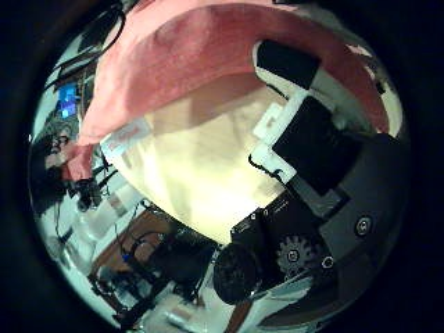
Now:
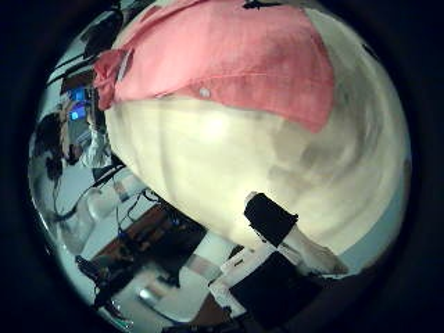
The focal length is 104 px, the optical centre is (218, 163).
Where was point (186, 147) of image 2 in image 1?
[224, 173]
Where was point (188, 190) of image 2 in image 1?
[212, 216]
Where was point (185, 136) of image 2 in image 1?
[225, 159]
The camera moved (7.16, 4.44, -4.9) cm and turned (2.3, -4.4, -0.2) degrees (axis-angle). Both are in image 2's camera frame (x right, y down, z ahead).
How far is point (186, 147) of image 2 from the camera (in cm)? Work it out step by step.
Match in image 1: (224, 173)
Lens distortion: small
With the camera's turn undone = (224, 173) rotated by (-2.3, 4.4, 0.2) degrees = (232, 177)
Disparity in x = 232 − 186 = 46 px
Pixels from centre = 232 − 218 = 14 px
Depth = (focal length × move right − pixels from centre × move ahead) / disparity = (104 × 7.16 − 14 × (-4.9)) / 46 = (744.64 − (-68.6)) / 46 = 813.24 / 46 = 17.7 cm
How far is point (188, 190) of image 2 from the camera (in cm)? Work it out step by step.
Match in image 1: (212, 216)
Lens distortion: small
With the camera's turn undone = (212, 216) rotated by (-2.3, 4.4, 0.2) degrees = (220, 221)
Disparity in x = 220 − 188 = 32 px
Pixels from centre = 220 − 218 = 2 px
Depth = (focal length × move right − pixels from centre × move ahead) / disparity = (104 × 7.16 − 2 × (-4.9)) / 32 = (744.64 − (-9.8)) / 32 = 754.44 / 32 = 23.6 cm
